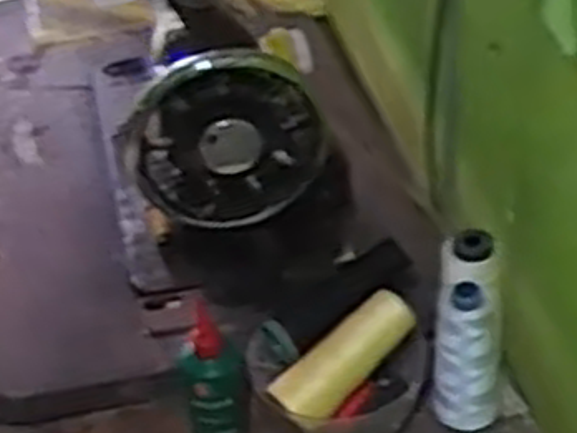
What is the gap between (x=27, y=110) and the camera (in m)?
1.273

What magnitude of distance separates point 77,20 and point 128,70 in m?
0.145

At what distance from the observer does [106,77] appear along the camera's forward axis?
1249 mm

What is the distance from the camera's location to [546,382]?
0.976 metres

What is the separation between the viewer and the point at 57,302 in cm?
103.0

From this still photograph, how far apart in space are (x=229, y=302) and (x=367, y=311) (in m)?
0.136

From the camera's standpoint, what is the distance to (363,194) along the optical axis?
1078 mm

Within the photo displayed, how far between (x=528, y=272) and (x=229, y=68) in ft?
1.022

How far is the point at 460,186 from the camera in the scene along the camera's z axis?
104.4 cm

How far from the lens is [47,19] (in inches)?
55.33

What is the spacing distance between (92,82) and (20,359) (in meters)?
0.374

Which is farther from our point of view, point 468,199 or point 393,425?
point 468,199

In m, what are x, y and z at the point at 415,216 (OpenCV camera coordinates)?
(0.112, 0.000, 1.086)

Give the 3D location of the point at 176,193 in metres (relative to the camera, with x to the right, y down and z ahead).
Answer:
(-0.080, -0.017, 0.899)

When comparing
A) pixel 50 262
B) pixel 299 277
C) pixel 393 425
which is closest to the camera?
pixel 393 425

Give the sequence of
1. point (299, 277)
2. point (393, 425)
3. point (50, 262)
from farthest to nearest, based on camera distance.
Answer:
1. point (50, 262)
2. point (299, 277)
3. point (393, 425)

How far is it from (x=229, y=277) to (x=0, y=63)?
1.426 ft

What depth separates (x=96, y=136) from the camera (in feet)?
3.972

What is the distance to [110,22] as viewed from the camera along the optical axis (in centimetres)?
131.4

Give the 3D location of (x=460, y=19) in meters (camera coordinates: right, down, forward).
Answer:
(0.134, -0.154, 0.962)

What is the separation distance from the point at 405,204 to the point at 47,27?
1.697ft

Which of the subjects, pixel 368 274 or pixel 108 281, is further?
pixel 108 281

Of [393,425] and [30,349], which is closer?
[393,425]
